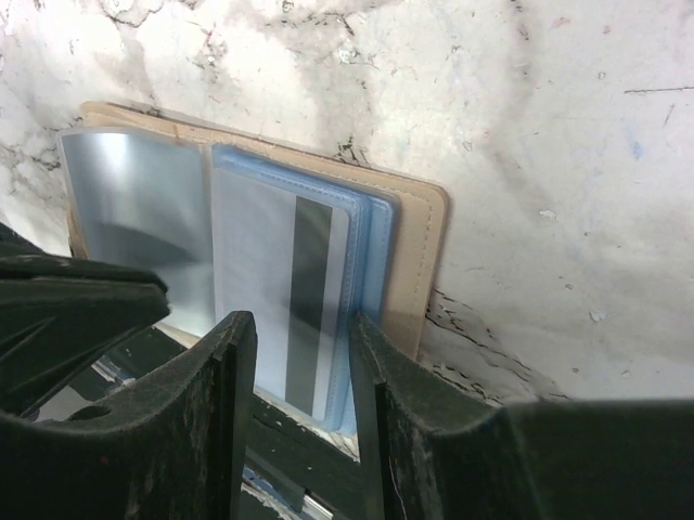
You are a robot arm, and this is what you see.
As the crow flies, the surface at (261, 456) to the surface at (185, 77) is 0.18 metres.
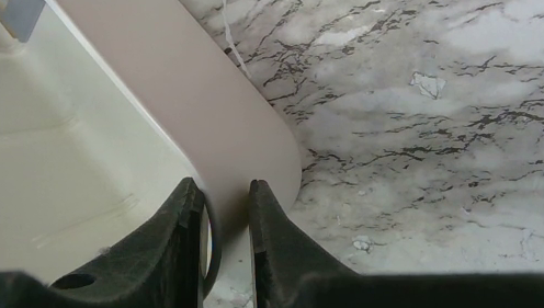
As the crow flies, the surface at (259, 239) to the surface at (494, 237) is 0.11 metres.
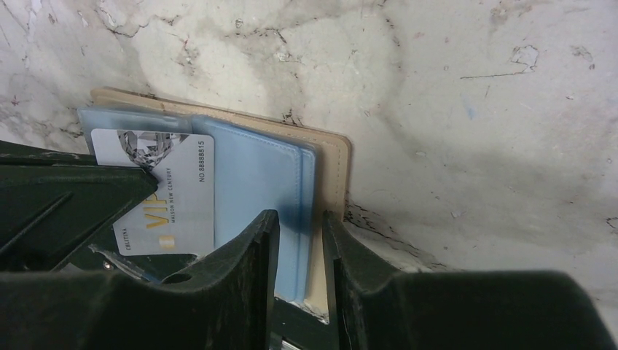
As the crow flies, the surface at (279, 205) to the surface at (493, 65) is 0.10 metres.
